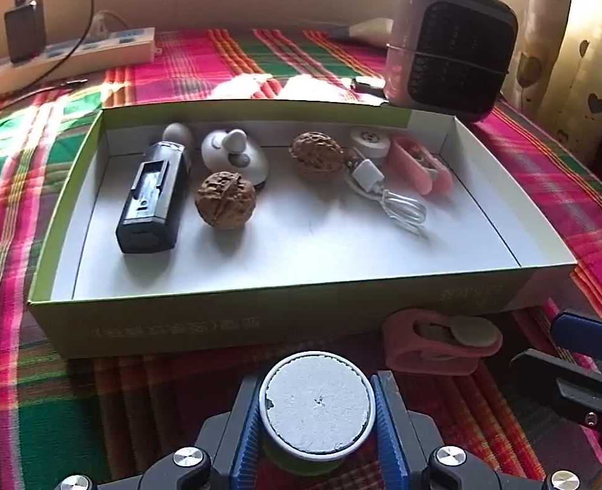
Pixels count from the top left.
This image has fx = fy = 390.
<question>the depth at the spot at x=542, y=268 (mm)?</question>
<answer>The spot at x=542, y=268 sits about 151 millimetres away.</answer>
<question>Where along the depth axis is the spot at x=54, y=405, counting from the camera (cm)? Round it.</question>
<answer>Depth: 11 centimetres.</answer>
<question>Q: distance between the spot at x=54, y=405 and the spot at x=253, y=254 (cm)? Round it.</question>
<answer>Best guess: 11 centimetres.</answer>
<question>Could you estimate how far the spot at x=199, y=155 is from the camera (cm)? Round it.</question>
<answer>22 centimetres.</answer>
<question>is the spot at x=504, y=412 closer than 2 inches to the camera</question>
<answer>No</answer>
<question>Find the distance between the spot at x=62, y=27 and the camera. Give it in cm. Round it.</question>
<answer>It's 40 centimetres away.</answer>
